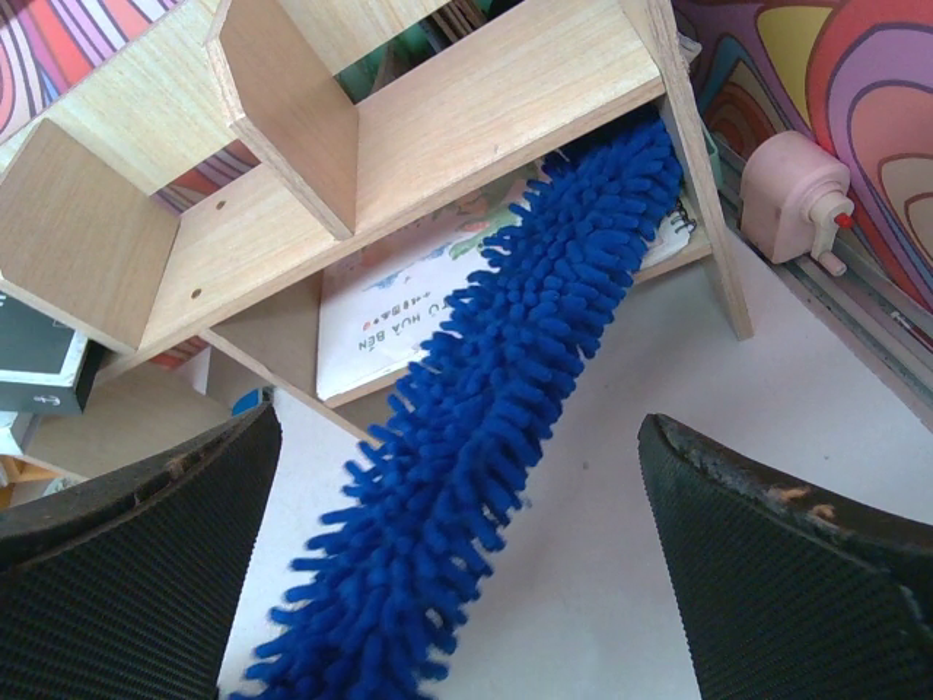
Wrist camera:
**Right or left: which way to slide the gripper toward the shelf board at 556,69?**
right

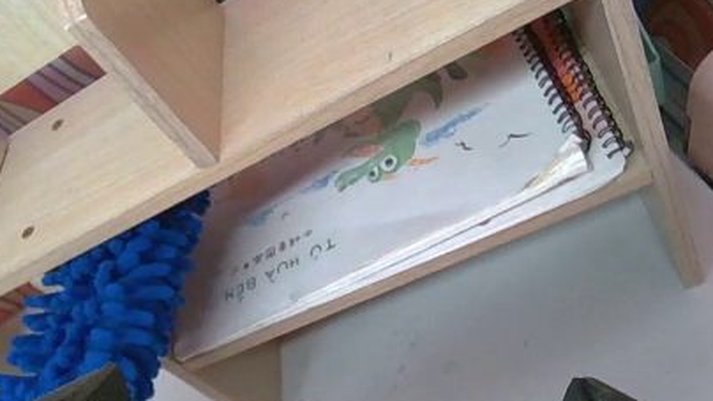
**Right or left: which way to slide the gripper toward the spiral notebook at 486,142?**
right

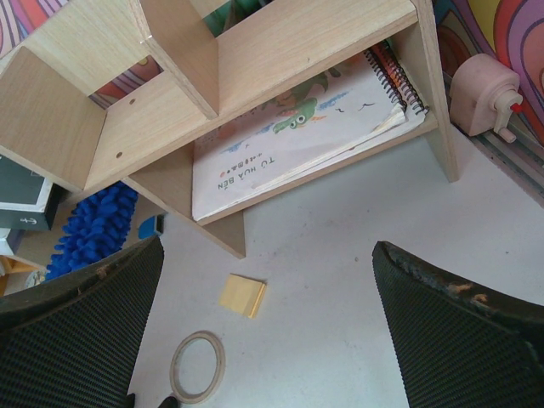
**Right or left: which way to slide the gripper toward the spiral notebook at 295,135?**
right

